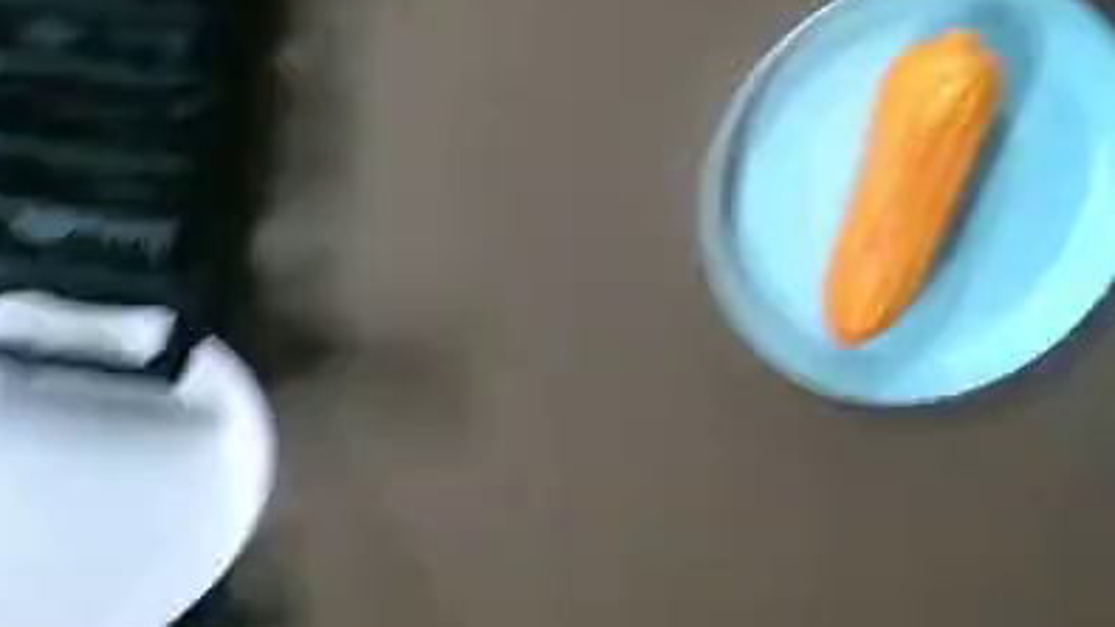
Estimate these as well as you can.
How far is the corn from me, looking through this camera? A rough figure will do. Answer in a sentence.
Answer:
The corn lies at roughly 17 in from the camera.
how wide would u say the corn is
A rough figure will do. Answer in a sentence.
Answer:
The true width of the corn is 2 in.
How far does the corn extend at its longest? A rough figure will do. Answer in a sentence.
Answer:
The object referred to as the corn is roughly 5 in long.
